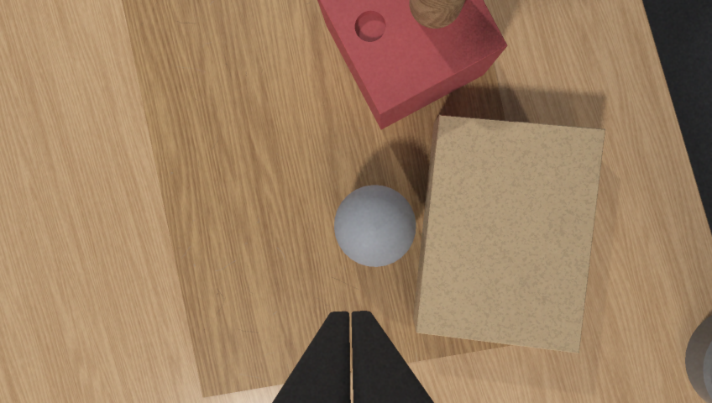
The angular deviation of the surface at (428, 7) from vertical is 0°.
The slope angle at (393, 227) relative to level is 26°.
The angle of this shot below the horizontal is 86°.
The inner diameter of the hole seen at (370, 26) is 2 cm.
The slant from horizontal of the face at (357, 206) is 39°.
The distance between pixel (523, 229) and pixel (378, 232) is 11 cm.
